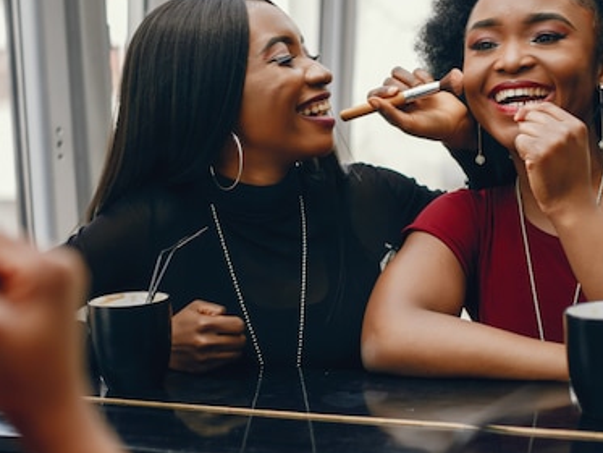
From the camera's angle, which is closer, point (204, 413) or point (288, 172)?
point (204, 413)

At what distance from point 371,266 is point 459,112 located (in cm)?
31

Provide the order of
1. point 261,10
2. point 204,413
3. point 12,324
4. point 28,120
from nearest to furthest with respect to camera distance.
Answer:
1. point 12,324
2. point 204,413
3. point 261,10
4. point 28,120

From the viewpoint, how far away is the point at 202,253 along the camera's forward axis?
6.00 ft

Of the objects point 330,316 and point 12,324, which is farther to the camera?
point 330,316

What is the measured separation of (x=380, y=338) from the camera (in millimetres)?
1524

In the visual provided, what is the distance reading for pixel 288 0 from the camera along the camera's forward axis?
3829 mm

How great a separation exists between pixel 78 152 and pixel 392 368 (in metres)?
1.44

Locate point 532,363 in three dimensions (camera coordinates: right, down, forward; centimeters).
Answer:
(30, 18, 140)

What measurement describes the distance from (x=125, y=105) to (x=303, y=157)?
324 millimetres

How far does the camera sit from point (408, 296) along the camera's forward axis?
1.61 meters

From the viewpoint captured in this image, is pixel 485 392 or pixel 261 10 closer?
pixel 485 392

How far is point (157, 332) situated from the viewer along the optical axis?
4.59ft

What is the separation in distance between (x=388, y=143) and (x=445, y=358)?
3149 mm

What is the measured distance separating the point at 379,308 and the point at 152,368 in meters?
0.37

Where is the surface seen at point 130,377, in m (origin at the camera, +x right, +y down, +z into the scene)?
(-0.23, 0.20, 1.41)

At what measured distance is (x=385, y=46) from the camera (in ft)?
14.6

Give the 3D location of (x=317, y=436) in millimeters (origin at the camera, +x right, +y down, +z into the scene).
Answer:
(18, 235, 1201)

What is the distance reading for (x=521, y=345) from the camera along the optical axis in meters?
1.43

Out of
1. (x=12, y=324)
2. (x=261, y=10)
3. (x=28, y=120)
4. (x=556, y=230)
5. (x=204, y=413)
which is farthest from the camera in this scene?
(x=28, y=120)

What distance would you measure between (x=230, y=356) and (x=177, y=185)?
1.41ft

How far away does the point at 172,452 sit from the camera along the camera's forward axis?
1168 mm

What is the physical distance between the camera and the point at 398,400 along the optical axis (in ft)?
4.37
